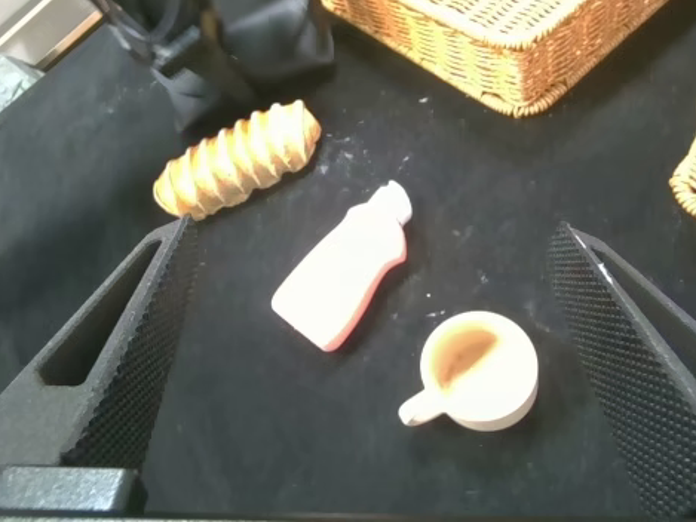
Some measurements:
Measure longest side of the loaf. Give it in mm.

~144 mm.

Does the cup measure less than 30 mm from side to side? (Y/N)

N.

Test: the loaf width greater than 40 mm? (Y/N)

Y.

Measured side to side, is the bottle larger than 20 mm? (Y/N)

Y.

How much does the bottle measure along its longest side, in mm?

~111 mm.

